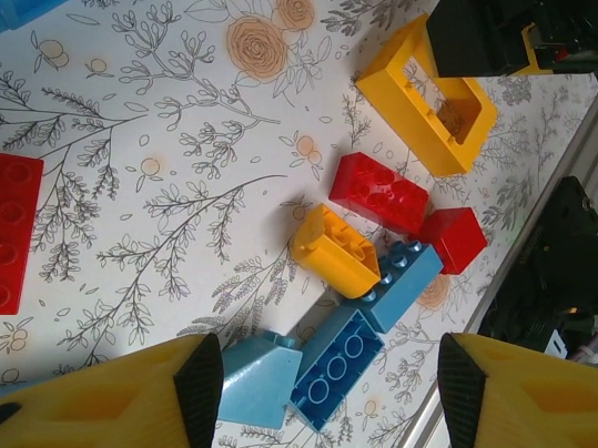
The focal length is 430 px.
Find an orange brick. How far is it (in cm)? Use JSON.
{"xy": [335, 252], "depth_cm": 23.5}
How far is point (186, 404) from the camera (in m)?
0.073
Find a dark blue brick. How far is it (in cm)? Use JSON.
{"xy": [338, 367], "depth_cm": 24.6}
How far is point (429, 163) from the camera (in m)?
0.319
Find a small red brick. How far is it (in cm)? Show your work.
Location: (455, 236)
Endpoints: (434, 212), (472, 260)
Span in pixels = √((472 − 434)² + (260 − 212)²) = 61 px
Actual span ≈ 4.2 cm
Depth = focal length × actual span / span in pixels = 430 × 4.2 / 61 = 29.6 cm
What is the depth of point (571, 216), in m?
0.414
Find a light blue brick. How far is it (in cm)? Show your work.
Location: (254, 379)
Endpoints: (252, 424), (266, 330)
Span in pixels = √((266 − 252)² + (424 − 330)²) = 95 px
Actual span ≈ 4.8 cm
Depth = focal length × actual span / span in pixels = 430 × 4.8 / 95 = 21.7 cm
